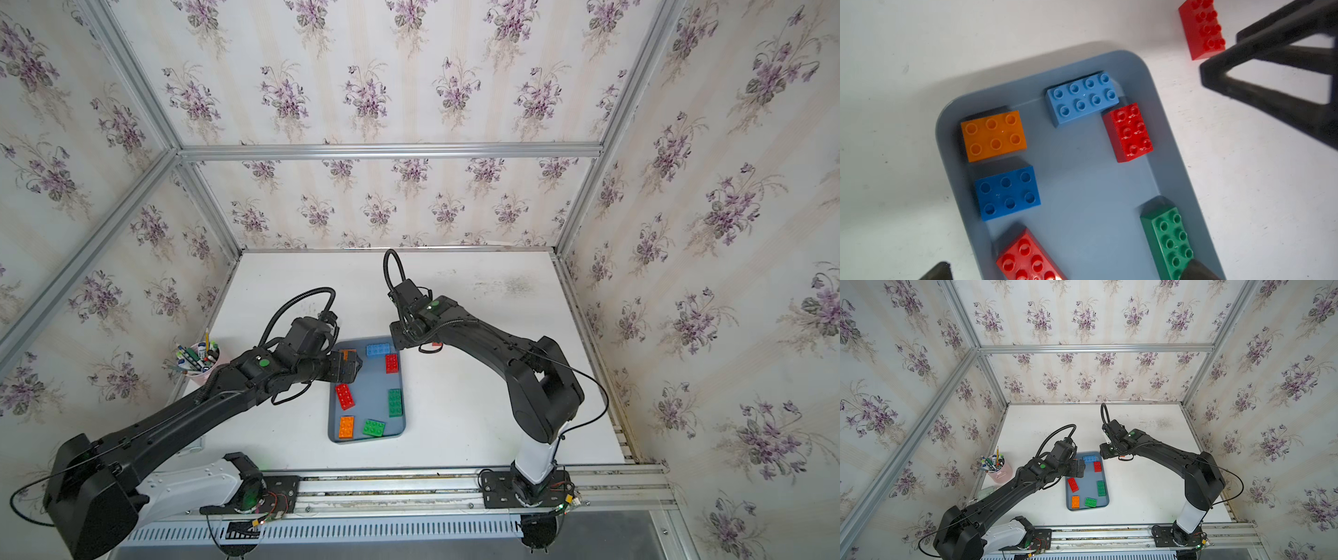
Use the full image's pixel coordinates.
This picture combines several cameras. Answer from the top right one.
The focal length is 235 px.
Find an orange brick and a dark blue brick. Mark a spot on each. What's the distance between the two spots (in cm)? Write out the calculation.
Orange brick: at (992, 135), depth ≈ 19.6 cm
Dark blue brick: at (1008, 192), depth ≈ 19.3 cm
Gap across the image ≈ 4.6 cm
Depth gap = 19.6 - 19.3 = 0.3 cm
Straight-line distance = √(gap across the image² + depth gap²) = √(4.6² + 0.3²) = 4.6 cm
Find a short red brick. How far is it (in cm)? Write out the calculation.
Pixel: (1128, 132)
Edge pixels: (1119, 108), (1136, 158)
Size in pixels = √((1136 - 1119)² + (158 - 108)²) = 53 px
Real size ≈ 4.8 cm
Distance = focal length · real size / size in pixels = 235 · 4.8 / 53 = 21.3 cm
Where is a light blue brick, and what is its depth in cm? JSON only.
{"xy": [1082, 99], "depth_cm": 22.0}
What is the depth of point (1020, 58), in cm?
23.2
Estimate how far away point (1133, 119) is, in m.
0.231
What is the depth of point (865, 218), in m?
0.185
